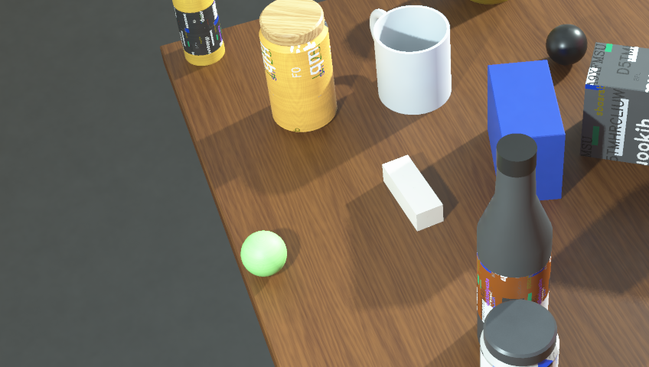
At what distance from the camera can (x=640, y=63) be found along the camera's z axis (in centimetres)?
116.7

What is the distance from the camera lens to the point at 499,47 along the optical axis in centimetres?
135.0

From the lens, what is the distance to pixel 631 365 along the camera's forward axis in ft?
3.439

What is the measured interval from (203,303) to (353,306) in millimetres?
865

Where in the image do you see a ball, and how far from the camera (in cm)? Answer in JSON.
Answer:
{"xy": [566, 44], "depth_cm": 128.8}

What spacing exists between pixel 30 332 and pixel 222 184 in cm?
82.1

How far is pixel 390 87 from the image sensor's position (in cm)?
127.3

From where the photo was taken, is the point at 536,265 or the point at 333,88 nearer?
the point at 536,265

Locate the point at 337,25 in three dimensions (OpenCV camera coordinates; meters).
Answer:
(0.015, -0.179, 1.402)

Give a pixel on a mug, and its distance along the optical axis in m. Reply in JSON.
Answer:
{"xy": [412, 71], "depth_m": 1.245}

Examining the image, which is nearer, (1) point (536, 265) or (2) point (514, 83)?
(1) point (536, 265)

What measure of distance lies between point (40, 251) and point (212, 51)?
2.701 feet

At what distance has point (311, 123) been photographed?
1.269 meters

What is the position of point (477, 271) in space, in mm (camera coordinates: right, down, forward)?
(126, 72, 1012)

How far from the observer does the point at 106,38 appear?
2442 millimetres

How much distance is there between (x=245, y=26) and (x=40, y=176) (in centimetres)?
89.0

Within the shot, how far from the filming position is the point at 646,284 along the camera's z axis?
110.7 cm

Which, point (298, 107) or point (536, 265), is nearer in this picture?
point (536, 265)

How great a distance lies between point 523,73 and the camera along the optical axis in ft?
3.893
